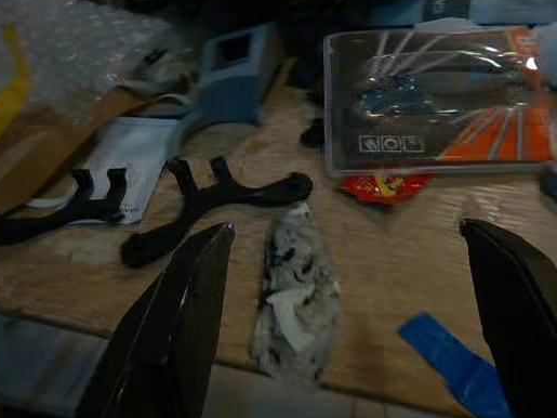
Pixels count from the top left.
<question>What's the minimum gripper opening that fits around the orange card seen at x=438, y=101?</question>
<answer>11.9 cm.</answer>
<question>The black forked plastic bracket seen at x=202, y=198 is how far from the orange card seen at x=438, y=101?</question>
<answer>13.5 cm.</answer>
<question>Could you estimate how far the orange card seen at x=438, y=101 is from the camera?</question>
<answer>24.1 cm.</answer>
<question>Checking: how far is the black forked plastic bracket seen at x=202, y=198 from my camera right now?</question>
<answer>21.2 cm.</answer>
